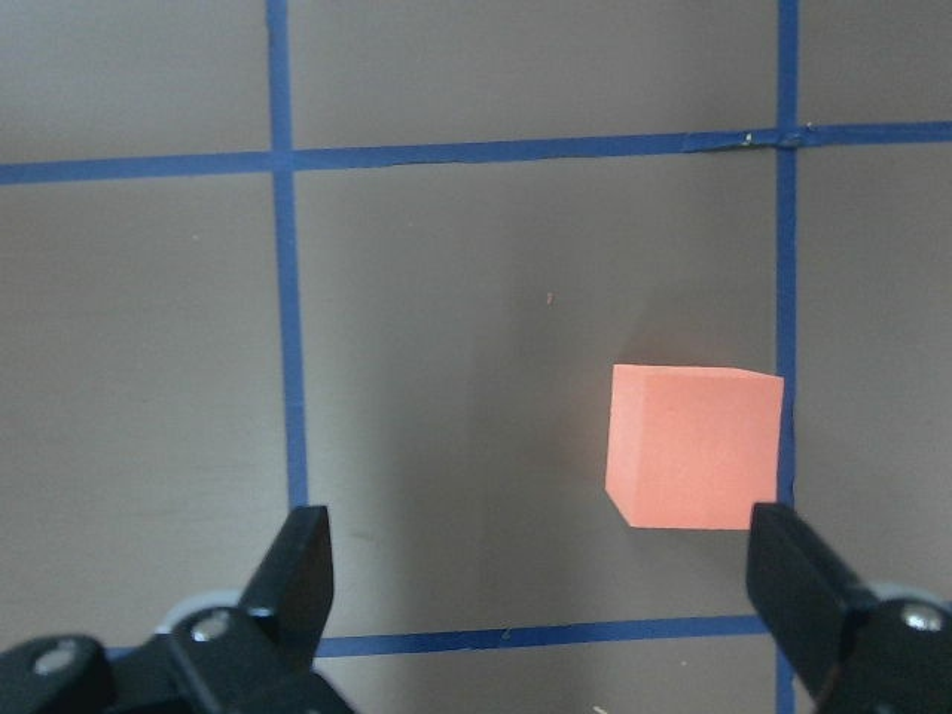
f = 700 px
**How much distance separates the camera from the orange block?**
287mm

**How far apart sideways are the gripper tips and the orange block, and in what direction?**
71mm to the right

